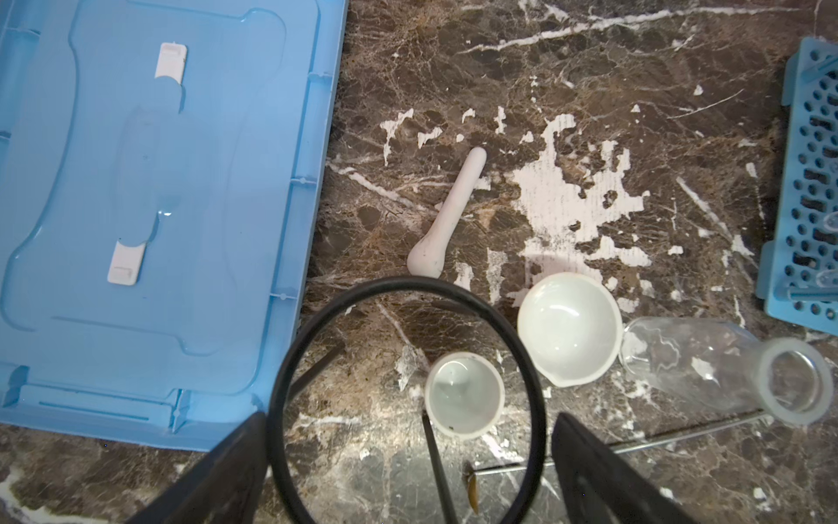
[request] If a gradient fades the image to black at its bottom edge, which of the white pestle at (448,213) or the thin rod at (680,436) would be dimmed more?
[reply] The thin rod
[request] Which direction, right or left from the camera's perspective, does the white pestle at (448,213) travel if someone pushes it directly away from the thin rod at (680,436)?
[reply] Left
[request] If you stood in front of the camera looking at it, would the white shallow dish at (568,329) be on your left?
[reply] Yes
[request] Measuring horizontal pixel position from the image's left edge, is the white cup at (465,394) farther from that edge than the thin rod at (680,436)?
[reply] No
